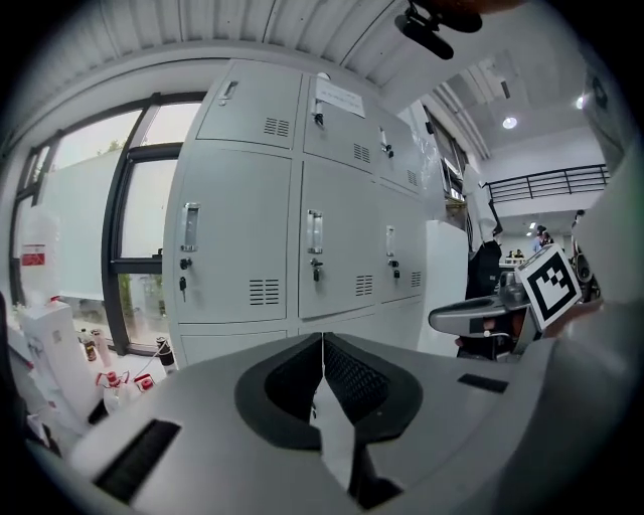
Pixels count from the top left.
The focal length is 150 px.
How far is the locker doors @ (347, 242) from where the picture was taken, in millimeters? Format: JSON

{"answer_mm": 432}

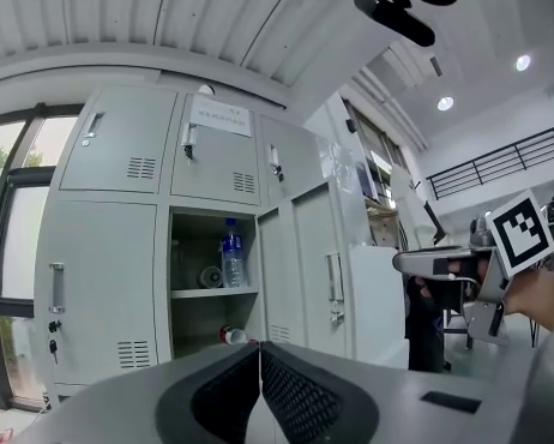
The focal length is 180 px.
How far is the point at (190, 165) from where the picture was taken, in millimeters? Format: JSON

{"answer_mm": 475}

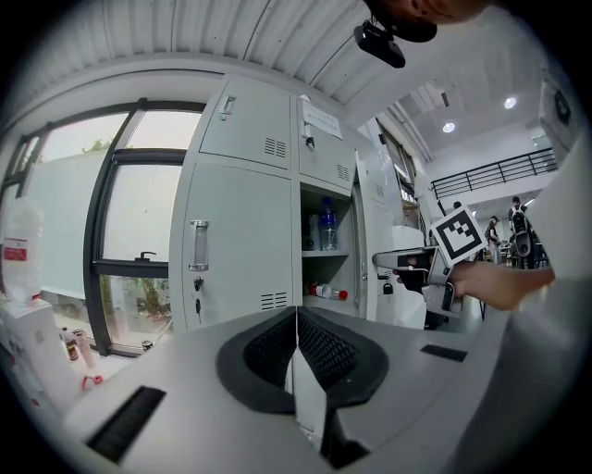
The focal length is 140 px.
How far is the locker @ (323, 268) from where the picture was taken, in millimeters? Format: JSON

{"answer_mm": 690}

